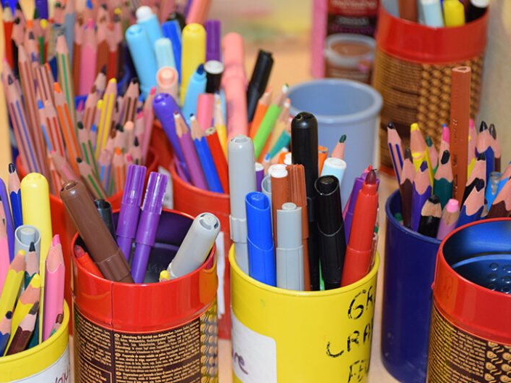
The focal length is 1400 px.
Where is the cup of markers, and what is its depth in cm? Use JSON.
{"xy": [301, 289], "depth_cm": 78.0}
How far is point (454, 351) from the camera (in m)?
0.755
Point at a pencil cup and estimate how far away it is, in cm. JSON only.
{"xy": [406, 298], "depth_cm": 83.6}
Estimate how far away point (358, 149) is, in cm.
97.8
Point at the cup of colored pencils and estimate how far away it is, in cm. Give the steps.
Location: (430, 225)
Edges: (390, 371), (467, 121)
Apparent span = √((467 - 390)² + (371 - 121)²) = 262 px
True span ≈ 15.4 cm
Distance = focal length × true span / apparent span = 1400 × 15.4 / 262 = 82.3 cm
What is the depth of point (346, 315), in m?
0.781
